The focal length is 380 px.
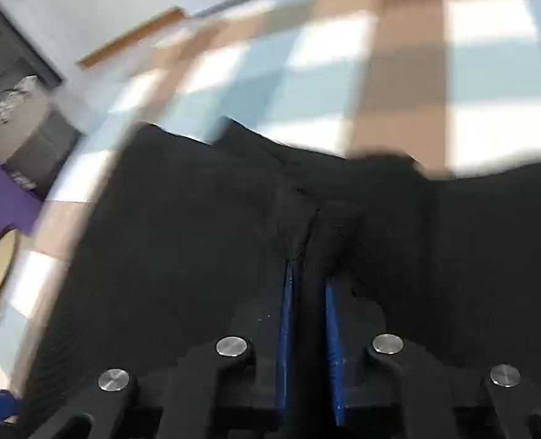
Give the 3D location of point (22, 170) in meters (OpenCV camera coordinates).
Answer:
(-1.078, -0.177, 1.385)

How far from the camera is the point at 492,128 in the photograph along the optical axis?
20.0cm

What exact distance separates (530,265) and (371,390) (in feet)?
0.34

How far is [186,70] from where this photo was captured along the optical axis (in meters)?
0.43

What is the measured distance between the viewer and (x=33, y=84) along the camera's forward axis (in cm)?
127.6

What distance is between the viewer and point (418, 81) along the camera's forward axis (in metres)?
0.25

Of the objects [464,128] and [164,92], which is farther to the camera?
[164,92]

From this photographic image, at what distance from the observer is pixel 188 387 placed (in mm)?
70

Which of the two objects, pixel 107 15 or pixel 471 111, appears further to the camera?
pixel 107 15

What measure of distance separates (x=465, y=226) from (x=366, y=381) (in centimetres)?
11.1

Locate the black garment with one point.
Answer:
(176,247)

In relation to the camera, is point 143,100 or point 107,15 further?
point 107,15

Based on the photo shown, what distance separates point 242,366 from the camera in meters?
0.08

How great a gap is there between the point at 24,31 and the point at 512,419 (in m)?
3.25

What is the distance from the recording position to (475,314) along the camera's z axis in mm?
132

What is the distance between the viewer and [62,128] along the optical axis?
141.8 cm

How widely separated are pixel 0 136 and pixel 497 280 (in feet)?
5.46

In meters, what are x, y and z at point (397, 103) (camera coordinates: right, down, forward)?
(0.089, -0.081, 0.248)
